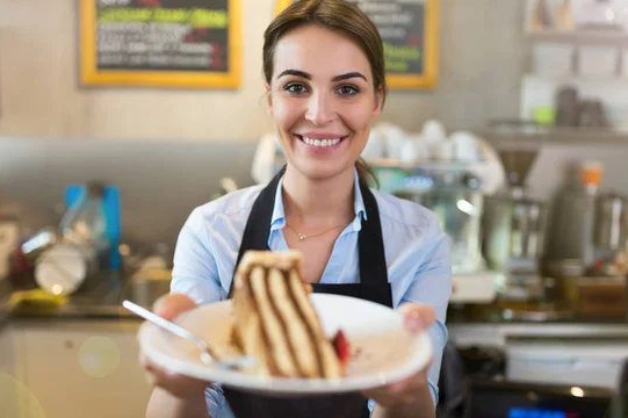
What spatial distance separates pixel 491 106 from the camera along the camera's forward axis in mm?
2508

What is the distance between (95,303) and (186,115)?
32.5 inches

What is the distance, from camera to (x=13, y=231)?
7.65 feet

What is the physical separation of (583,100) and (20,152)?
6.90ft

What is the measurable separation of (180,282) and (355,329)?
294 millimetres

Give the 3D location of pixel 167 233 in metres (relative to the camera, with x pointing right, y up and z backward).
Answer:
(-0.55, -0.09, -2.51)

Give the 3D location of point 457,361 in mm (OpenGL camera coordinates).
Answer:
(398, -422, -1829)

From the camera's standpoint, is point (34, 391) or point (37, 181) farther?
point (37, 181)

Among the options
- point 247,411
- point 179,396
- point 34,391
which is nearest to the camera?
point 179,396

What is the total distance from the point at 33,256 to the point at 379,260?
1667mm

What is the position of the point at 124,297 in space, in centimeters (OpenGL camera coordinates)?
(-58, -27, -204)

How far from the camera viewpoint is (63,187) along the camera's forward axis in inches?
98.1

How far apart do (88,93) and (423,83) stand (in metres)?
1.24

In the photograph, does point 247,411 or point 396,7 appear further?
point 396,7

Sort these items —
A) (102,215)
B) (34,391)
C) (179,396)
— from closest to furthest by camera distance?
(179,396), (34,391), (102,215)

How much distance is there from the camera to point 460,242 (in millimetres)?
2105

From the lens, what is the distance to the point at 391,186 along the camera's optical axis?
6.62 feet

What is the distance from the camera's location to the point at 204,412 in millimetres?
875

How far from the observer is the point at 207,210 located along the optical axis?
1.02 metres

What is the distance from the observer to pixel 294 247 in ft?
3.30

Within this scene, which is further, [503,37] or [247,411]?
[503,37]

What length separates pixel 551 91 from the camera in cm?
245

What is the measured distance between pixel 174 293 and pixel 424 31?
6.12 ft
